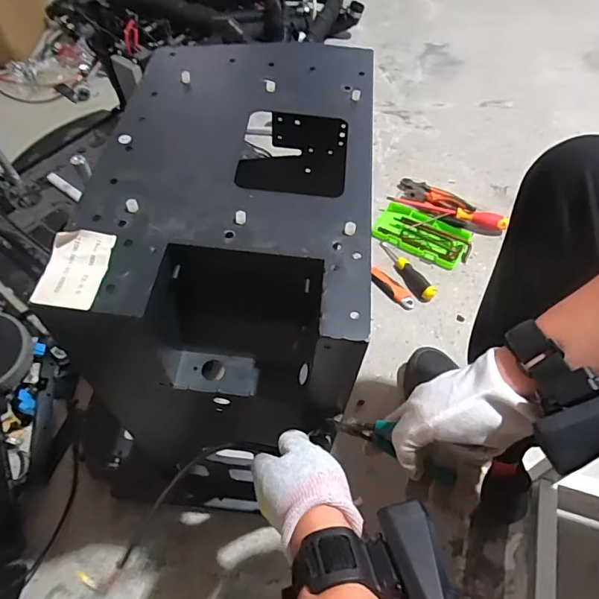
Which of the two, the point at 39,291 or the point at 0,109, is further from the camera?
the point at 0,109

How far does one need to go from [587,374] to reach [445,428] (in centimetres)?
9.2

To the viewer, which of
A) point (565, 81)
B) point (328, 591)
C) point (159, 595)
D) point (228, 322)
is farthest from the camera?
point (565, 81)

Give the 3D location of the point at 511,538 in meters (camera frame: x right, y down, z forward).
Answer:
(0.303, 0.342, 0.669)

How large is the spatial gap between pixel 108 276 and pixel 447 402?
0.247 meters

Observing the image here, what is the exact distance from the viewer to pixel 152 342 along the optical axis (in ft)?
1.333

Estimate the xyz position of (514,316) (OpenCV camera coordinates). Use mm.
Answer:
(214, 17, 465)

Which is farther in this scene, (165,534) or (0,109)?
(0,109)

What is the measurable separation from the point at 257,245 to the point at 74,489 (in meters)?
0.594

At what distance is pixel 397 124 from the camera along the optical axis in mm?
1187

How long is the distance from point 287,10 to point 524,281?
4.263 ft

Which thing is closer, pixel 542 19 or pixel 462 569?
pixel 462 569

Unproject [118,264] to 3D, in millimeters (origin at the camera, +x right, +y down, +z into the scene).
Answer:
(-126, -25, 326)

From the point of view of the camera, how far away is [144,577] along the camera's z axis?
2.132 ft

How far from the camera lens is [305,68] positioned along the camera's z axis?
474 mm

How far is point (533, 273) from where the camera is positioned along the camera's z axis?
1.467ft

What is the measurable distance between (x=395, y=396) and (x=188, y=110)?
1.868 ft

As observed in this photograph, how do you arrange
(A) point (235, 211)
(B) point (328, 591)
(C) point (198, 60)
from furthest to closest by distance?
(C) point (198, 60) → (A) point (235, 211) → (B) point (328, 591)

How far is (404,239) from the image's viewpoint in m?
0.975

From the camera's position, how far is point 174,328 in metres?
0.403

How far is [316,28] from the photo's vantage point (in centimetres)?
135.0

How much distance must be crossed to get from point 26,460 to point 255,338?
56.6 centimetres

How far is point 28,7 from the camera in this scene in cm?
138.3
